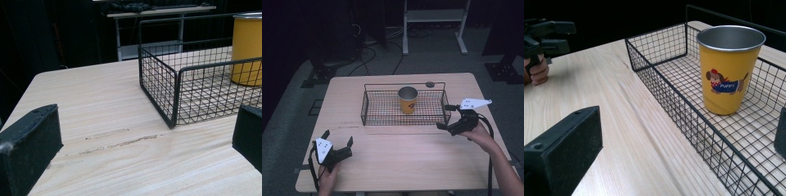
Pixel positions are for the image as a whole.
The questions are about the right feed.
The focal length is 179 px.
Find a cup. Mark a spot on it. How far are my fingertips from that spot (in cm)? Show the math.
Where the fingertips would meet: pixel (683, 108), depth: about 11.2 cm
Cup: pixel (728, 68), depth: about 21.5 cm
Ahead = object depth - fingertip depth = 21.5 - 11.2 = 10.3 cm
Right of the fingertips: about 6.2 cm
Down from the fingertips: about -4.3 cm
Straight-line distance = sqrt(ahead^2 + right^2 + down^2) = sqrt(10.3^2 + 6.2^2 + (-4.3)^2) = 12.8 cm
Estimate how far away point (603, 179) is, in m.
0.21
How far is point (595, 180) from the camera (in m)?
0.21
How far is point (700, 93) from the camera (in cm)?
32.7
